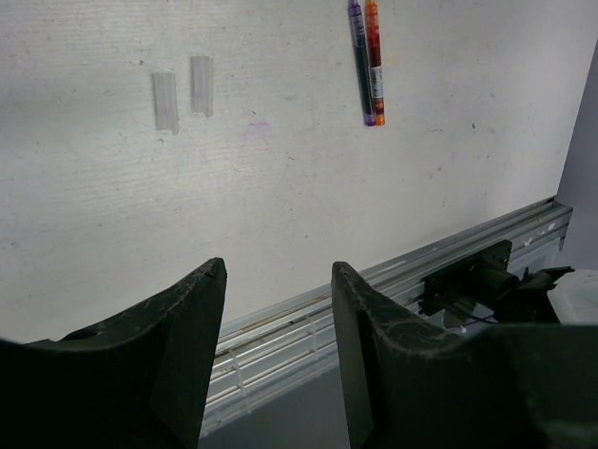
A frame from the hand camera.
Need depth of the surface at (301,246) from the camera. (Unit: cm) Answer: ~39.6 cm
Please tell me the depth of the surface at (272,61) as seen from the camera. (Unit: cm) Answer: ~31.0 cm
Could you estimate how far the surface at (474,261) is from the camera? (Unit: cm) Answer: ~58.4 cm
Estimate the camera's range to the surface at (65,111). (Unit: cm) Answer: ~24.4 cm
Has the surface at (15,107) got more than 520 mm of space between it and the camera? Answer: nope
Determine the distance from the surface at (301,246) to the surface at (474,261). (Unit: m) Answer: ~0.331 m
